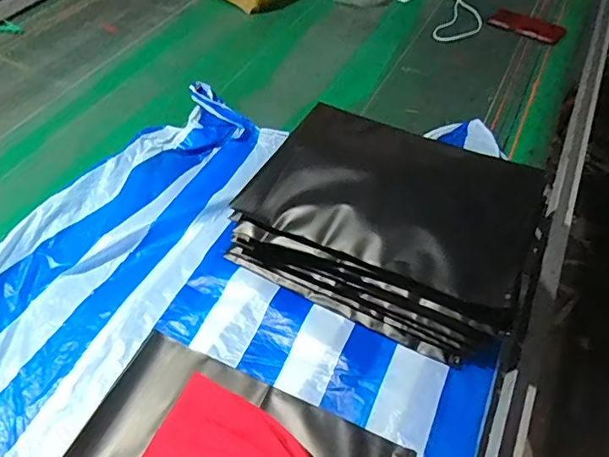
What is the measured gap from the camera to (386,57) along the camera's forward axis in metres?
1.04

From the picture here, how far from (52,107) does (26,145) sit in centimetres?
9.6

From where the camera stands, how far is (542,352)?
1.59 meters

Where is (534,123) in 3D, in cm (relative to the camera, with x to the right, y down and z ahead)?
(43.8, -20.1, 95.2)

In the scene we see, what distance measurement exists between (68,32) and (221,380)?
88.2cm

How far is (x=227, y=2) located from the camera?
3.785 feet

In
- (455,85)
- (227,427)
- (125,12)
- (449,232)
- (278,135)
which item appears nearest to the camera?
(227,427)

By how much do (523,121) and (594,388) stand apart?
1021 millimetres

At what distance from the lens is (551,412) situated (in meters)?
1.47

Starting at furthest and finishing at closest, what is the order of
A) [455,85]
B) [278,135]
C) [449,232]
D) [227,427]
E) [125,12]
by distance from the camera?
[125,12]
[455,85]
[278,135]
[449,232]
[227,427]

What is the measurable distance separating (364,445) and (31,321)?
0.44 metres

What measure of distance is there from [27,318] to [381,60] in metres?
0.79

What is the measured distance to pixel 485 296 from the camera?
0.52m

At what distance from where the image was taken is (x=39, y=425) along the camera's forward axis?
56.4 cm

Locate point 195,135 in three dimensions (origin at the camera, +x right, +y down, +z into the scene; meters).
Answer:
(-0.181, -0.155, 0.834)

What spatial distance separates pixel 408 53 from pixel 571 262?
44.96 inches

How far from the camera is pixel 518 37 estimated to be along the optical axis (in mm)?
1107

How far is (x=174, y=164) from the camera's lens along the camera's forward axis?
2.660ft

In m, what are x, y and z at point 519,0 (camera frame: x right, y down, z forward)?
(0.528, -0.559, 1.225)

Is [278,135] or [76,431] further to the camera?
[278,135]

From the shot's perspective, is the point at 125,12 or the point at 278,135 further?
the point at 125,12

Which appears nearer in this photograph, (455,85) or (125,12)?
(455,85)

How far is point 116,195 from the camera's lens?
0.76 meters
